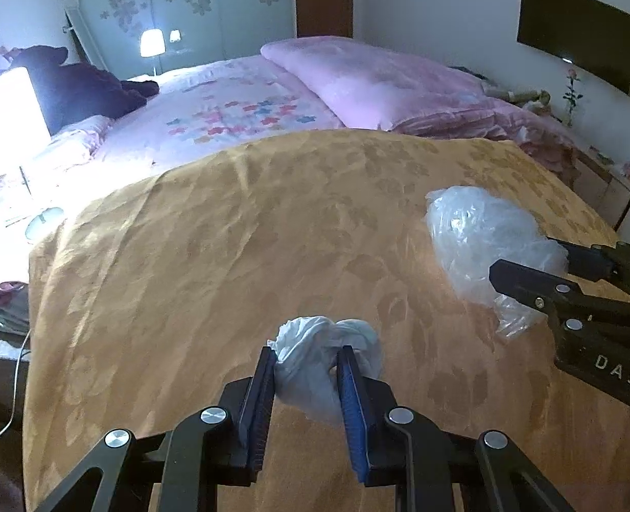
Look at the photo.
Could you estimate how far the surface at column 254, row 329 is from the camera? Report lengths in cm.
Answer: Around 16.6 cm
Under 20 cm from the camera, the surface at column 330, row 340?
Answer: Yes
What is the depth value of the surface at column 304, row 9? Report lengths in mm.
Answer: Around 2662 mm
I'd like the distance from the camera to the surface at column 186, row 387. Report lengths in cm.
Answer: Around 13.9 cm
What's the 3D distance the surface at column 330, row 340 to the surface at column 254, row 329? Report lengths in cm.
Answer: Around 6.7 cm
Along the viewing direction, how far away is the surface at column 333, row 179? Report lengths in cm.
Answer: Around 28.1 cm
